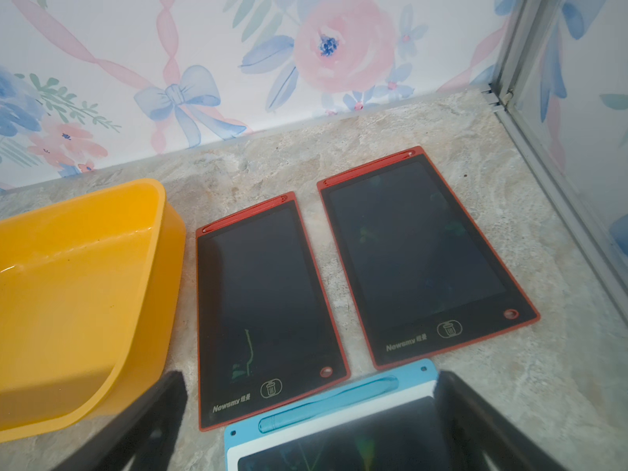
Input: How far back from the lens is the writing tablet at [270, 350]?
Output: About 26.1cm.
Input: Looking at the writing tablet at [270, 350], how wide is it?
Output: About 14.4cm.
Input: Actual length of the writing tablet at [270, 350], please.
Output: About 23.0cm.
